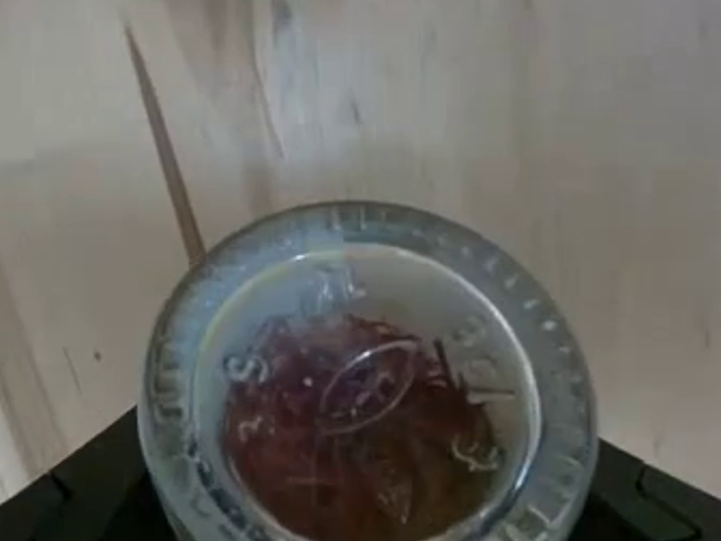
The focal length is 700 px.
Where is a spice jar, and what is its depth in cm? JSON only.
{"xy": [368, 411], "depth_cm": 7.0}
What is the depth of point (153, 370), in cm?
7.0
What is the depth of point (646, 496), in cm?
7.0
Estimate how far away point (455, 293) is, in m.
0.071
